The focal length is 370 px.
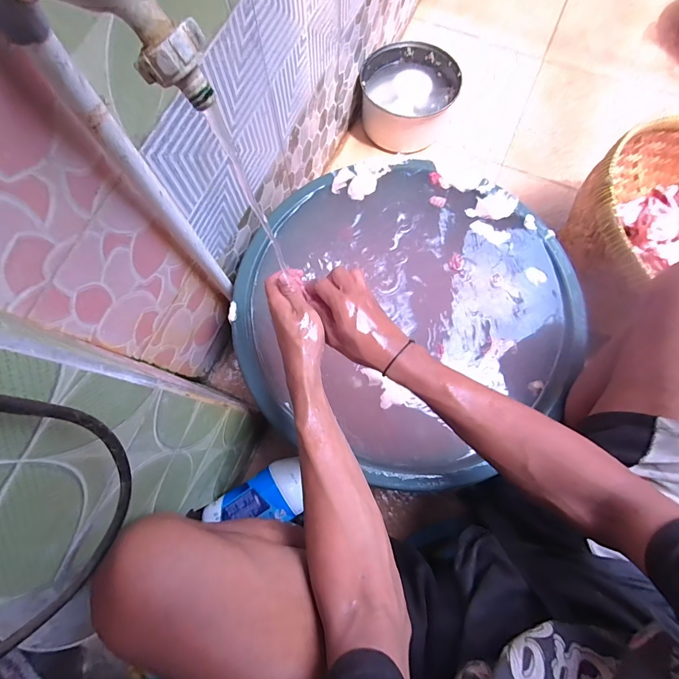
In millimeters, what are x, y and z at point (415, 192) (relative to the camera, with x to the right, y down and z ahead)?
(131, -255, 651)

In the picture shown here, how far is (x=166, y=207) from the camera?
1.305 feet

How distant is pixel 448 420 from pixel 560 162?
0.92 m

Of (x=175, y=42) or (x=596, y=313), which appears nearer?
(x=175, y=42)

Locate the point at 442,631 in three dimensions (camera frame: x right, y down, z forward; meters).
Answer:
(0.104, 0.295, 0.381)

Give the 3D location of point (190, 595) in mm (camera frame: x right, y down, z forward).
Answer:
(-117, 200, 289)

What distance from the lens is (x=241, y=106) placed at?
19.50 inches

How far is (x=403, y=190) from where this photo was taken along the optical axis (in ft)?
2.14

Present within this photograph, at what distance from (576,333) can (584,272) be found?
16.2 centimetres

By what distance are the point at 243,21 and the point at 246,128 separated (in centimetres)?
12.1

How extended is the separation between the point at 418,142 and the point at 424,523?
836 millimetres

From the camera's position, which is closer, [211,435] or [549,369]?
[211,435]

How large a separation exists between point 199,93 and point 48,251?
0.22m

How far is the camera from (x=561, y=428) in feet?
1.20

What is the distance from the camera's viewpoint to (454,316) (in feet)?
2.01

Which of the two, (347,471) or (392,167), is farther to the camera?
(392,167)

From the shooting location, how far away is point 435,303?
61.8 centimetres

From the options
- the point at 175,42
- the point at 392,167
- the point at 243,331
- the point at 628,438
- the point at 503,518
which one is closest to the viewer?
the point at 175,42

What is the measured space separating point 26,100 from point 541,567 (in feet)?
2.02

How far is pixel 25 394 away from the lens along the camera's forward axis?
18.6 centimetres

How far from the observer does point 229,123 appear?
0.49 meters

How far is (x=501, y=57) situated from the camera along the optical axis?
95.3 centimetres

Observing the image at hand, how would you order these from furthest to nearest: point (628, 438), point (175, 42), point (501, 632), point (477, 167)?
point (477, 167), point (628, 438), point (501, 632), point (175, 42)
